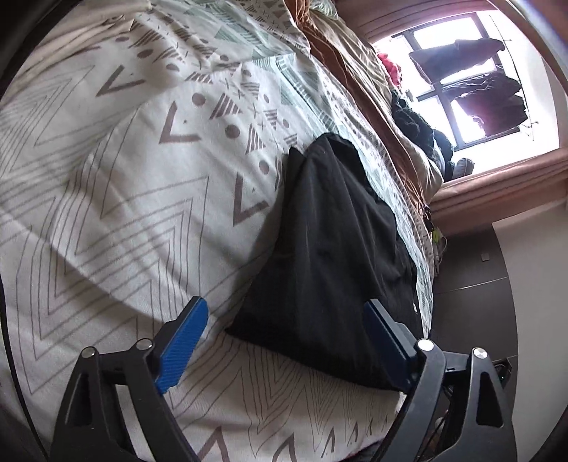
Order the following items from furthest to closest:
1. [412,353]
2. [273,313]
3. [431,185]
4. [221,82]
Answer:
[431,185] → [221,82] → [273,313] → [412,353]

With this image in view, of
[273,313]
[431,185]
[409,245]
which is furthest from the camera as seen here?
[431,185]

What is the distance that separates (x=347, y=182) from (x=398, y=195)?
553mm

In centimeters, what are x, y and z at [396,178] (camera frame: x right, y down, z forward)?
(42.5, -22.9, 71.1)

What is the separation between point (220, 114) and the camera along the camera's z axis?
0.543 ft

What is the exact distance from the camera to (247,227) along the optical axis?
0.166 metres

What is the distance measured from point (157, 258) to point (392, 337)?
0.123 m

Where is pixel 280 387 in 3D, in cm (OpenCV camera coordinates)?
(0.0, 12.0, 15.1)

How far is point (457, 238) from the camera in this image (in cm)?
167.3

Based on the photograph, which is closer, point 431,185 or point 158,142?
point 158,142

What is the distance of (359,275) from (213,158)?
17.4 cm

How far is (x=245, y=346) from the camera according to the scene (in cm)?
13.9

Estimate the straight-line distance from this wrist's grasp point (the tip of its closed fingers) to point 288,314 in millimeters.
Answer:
22

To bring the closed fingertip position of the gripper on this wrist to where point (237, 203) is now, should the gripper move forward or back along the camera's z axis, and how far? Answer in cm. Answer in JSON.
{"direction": "forward", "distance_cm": 3.3}

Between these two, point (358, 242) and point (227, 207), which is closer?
point (227, 207)

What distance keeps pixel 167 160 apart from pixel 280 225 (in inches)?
4.30

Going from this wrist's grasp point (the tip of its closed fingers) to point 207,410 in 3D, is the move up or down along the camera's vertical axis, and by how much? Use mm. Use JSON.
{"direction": "down", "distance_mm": 70}

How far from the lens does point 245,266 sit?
0.516ft

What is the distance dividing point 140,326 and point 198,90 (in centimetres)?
18.5

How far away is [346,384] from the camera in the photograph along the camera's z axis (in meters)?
0.222

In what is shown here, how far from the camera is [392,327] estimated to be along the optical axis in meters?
0.082

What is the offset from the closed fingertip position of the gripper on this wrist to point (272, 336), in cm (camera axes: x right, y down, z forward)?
(-0.6, 3.1, 1.1)

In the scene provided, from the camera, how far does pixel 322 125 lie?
367 millimetres

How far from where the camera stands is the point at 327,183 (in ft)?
0.751

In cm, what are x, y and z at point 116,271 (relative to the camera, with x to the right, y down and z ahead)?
(-8.4, 1.6, 8.8)

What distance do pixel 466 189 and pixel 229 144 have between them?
192.9cm

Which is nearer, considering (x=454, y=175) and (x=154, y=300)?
(x=154, y=300)
